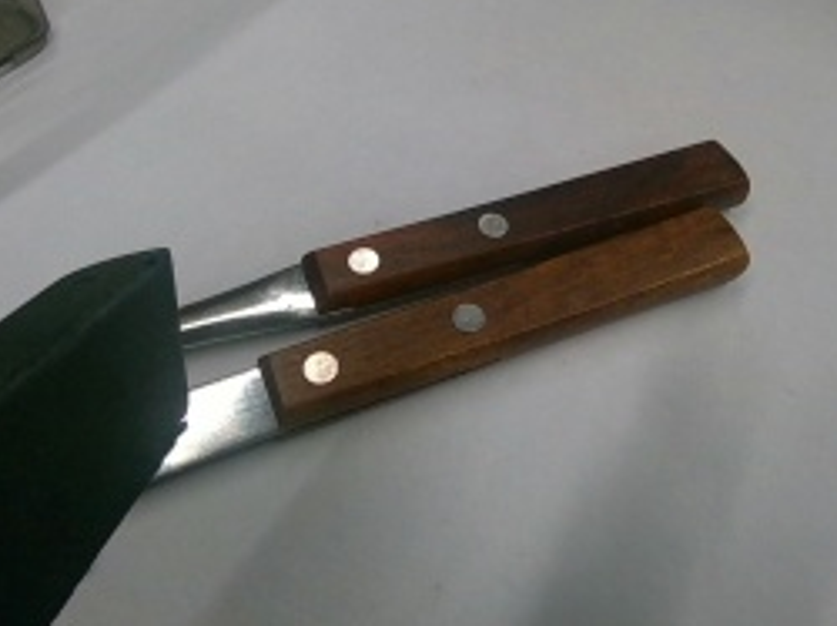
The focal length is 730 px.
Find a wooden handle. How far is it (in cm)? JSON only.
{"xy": [467, 329], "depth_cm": 13.3}
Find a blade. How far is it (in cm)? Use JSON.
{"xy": [229, 420], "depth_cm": 12.3}
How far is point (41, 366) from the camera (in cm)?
6.2
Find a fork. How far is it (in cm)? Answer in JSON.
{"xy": [366, 272], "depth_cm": 13.7}
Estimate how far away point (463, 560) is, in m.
0.118
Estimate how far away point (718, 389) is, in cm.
14.3
